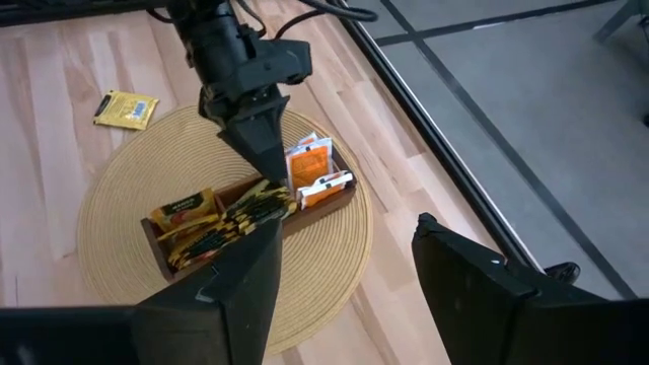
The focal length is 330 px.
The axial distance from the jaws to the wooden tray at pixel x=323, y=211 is 28.8 cm.
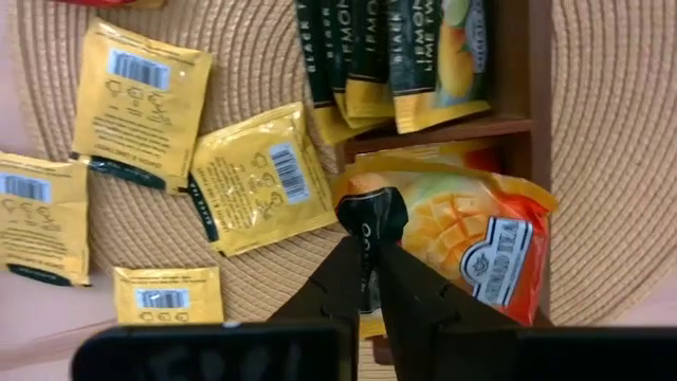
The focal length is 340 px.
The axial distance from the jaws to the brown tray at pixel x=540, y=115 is 3.2 cm.
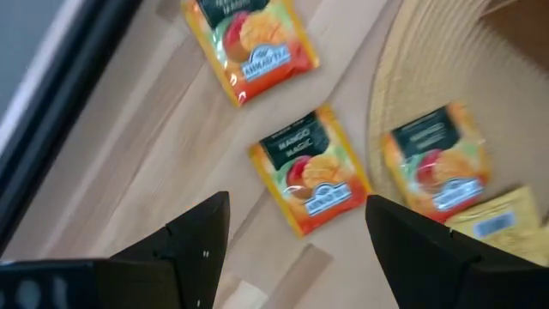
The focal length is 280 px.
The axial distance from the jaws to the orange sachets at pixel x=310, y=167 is 8.3 cm.
